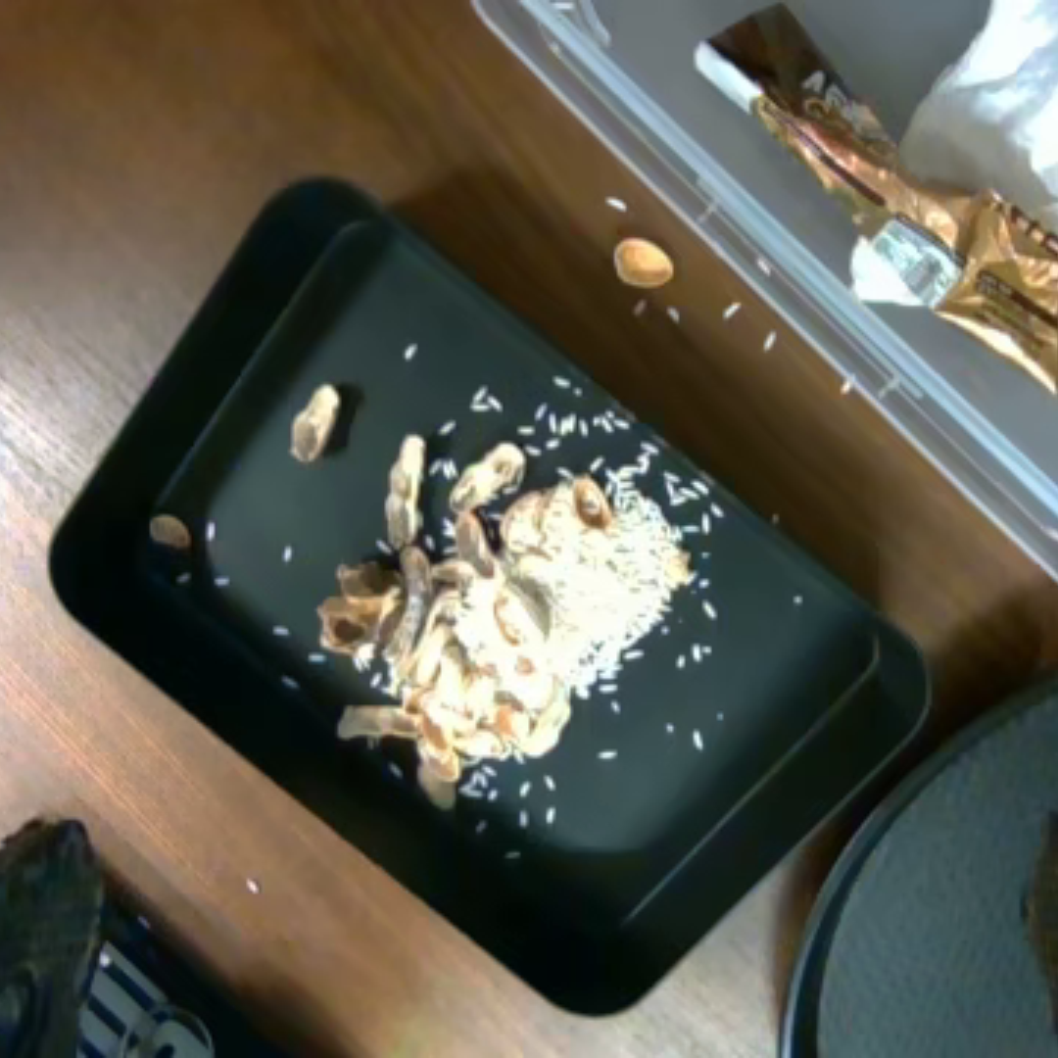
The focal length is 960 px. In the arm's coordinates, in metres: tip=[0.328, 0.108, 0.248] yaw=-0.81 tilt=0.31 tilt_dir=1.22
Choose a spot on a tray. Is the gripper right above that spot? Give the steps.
Tray: at (586, 886)
Where the gripper would land: (670, 503)
Offset right in the image ≈ -0.029 m
Offset up in the image ≈ -0.156 m
Image right, in the arm's axes = (cos(yaw), sin(yaw)) = (cos(-0.81), sin(-0.81)) = (0.689, -0.724)
Image up, in the arm's axes = (-sin(yaw), cos(yaw)) = (0.724, 0.689)
Move = offset right * image right + offset up * image up = -0.029 * (0.689, -0.724) + (-0.156) * (0.724, 0.689) = (-0.133, -0.086) m
Goal = tip + move = (0.328, 0.108) + (-0.133, -0.086) = (0.195, 0.022) m
Length of the move = sqrt((-0.133)^2 + (-0.086)^2) = 0.158 m
Lined up (within 0.02 m)? 0.158 >= 0.02, so no
